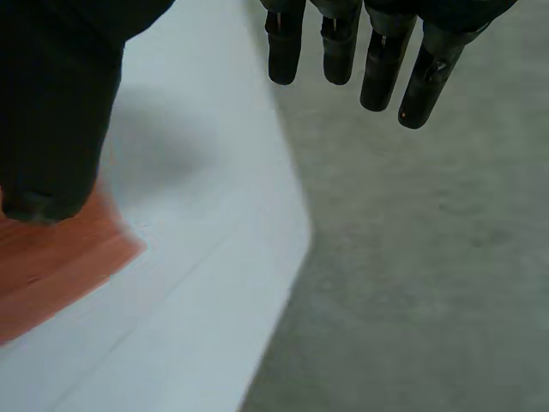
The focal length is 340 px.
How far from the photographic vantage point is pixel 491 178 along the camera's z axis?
1.537ft

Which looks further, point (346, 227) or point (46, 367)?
point (346, 227)

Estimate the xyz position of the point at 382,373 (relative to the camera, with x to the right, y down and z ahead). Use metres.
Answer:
(0.215, 0.332, 0.653)

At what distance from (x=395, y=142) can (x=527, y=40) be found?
0.189 meters

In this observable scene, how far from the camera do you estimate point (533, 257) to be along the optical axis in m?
0.486

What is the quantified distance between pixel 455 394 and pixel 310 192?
18.09 inches

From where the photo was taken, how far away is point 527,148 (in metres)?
0.442

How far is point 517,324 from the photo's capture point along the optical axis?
528 millimetres

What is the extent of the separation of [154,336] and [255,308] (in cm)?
13.1

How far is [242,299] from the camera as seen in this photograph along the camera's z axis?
30.2cm

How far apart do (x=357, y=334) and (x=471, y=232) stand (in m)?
0.282

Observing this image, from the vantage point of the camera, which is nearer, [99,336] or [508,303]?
[99,336]

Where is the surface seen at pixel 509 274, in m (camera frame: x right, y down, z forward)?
(0.359, 0.107, 0.506)

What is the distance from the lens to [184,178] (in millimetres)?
257

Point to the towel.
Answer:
(43, 275)

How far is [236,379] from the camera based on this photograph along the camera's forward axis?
0.271 m

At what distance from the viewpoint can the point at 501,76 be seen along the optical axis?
1.392 feet

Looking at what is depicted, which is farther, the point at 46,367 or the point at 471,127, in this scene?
the point at 471,127
